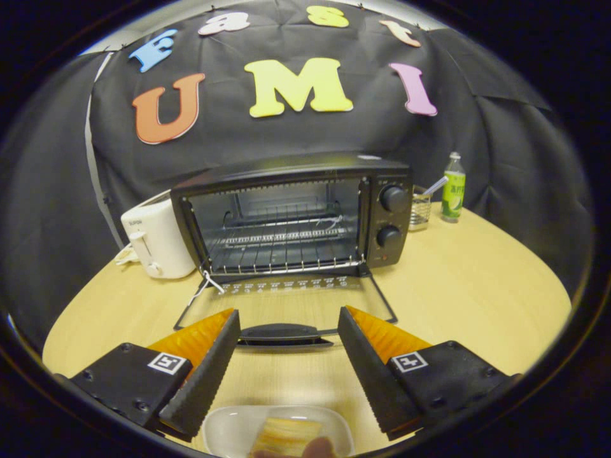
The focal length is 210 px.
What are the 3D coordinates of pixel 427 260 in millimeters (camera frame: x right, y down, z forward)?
(236, 68, 340)

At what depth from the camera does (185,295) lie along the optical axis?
0.29m

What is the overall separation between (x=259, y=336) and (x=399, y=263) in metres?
0.28

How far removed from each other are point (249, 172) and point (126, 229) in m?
0.26

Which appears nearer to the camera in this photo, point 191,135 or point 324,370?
point 324,370

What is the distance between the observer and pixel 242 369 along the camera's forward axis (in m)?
0.17

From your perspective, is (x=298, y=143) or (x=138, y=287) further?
(x=298, y=143)

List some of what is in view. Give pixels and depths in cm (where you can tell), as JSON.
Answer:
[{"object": "white dish", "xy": [233, 429]}, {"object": "black toaster oven", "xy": [291, 216], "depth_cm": 44.1}, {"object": "door handle", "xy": [284, 333], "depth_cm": 17.5}, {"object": "green bottle", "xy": [454, 189], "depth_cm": 41.5}, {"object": "round wooden table", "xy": [469, 292]}, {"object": "white pop-up toaster", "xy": [157, 238], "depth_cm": 27.7}]

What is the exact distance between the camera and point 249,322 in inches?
9.48

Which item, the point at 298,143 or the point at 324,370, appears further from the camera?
the point at 298,143

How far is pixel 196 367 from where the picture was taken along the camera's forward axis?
2.40 inches

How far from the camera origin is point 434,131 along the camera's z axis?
0.59 m

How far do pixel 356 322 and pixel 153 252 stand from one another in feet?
1.13

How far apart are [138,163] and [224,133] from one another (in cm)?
35.9

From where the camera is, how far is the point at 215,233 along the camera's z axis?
1.107ft

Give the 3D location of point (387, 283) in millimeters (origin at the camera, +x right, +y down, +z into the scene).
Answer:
(134, 99, 300)

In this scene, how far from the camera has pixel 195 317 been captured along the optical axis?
243 millimetres

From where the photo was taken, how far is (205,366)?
6.5 centimetres
